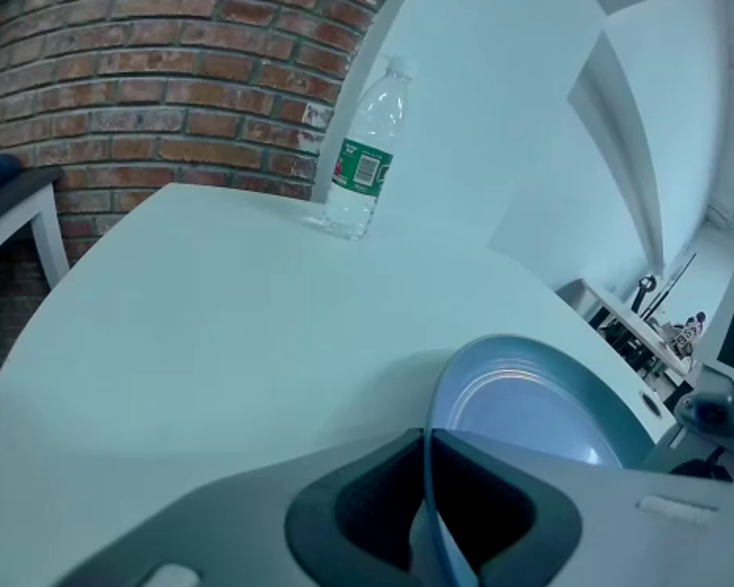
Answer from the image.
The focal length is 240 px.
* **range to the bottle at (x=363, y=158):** 26.2 cm
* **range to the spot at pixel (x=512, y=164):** 44.6 cm
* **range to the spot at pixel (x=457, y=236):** 53.3 cm
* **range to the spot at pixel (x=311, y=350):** 15.9 cm
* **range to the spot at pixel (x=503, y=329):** 25.1 cm
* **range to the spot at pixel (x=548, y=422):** 14.6 cm
